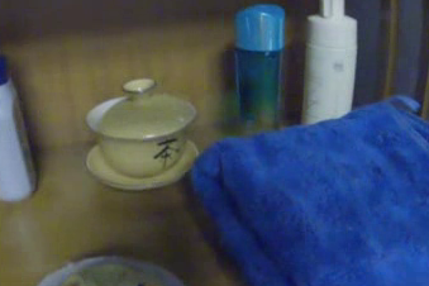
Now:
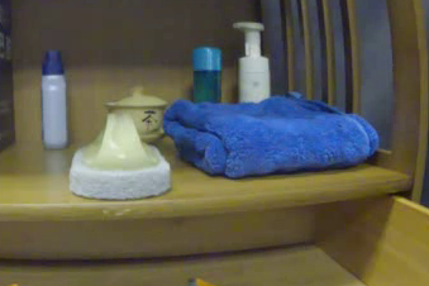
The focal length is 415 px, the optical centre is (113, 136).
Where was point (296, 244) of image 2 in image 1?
out of view
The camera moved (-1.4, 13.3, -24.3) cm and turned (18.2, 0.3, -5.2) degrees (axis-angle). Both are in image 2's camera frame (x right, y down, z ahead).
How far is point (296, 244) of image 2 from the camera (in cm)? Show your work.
In image 1: out of view, so can't triangulate
Depth ≈ 43.2 cm
